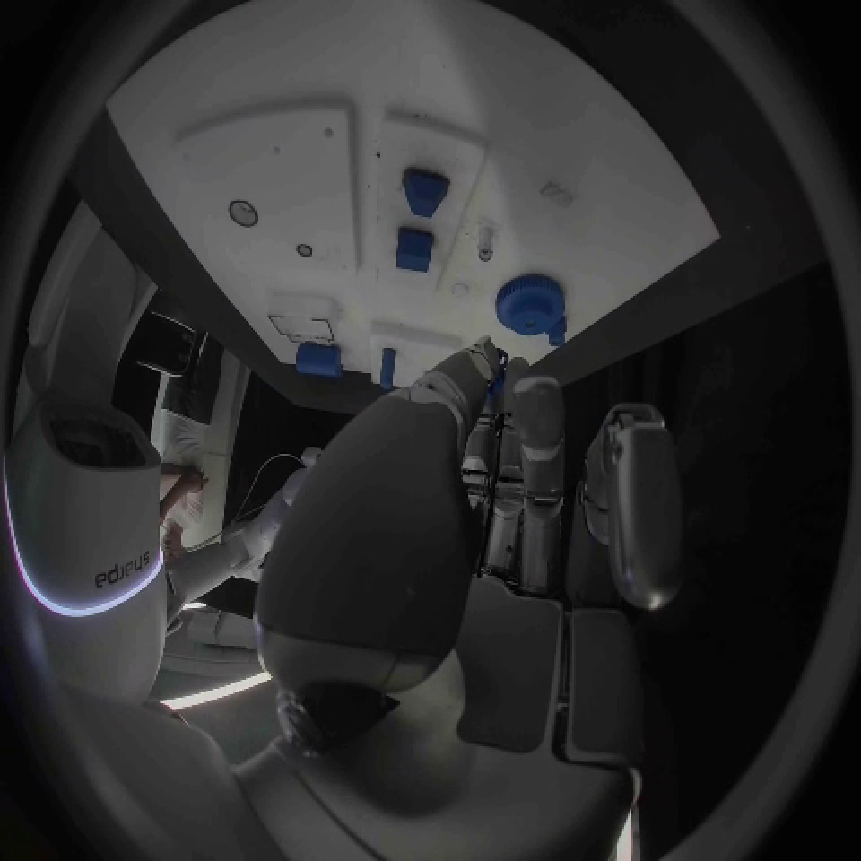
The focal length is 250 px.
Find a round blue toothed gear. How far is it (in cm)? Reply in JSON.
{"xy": [528, 304], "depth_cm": 18.9}
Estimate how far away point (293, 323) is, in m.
0.231
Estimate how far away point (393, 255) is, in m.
0.162
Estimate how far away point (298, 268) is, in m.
0.171
